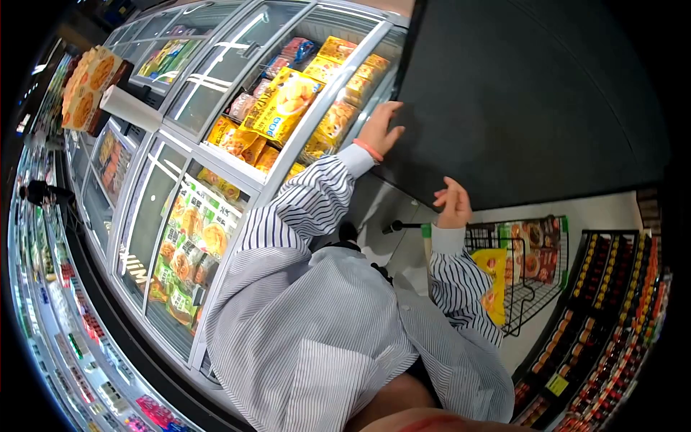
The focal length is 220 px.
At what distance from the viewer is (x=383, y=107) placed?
38.4 cm

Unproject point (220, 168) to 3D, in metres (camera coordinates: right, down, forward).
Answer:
(-0.366, -0.142, 0.585)

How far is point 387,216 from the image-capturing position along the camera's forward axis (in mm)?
1394

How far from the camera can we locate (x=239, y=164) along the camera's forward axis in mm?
584

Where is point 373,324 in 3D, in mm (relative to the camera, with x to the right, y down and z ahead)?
(34, 118, 217)

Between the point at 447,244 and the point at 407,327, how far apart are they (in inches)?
7.36

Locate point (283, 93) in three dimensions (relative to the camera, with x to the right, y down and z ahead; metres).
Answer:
(-0.250, -0.532, 0.832)

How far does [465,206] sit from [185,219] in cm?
97.8

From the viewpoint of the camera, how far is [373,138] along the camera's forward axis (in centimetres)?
39.4

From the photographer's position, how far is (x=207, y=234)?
757mm

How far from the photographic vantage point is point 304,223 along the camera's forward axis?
412 mm

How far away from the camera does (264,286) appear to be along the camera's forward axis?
0.232 m

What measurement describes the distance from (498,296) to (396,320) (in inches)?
23.06

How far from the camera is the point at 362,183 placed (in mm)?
1440

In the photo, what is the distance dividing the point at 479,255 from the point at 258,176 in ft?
2.385

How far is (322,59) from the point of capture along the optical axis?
34.70 inches

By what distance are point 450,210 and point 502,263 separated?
43.3 centimetres

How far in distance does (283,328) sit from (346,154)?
0.317 meters
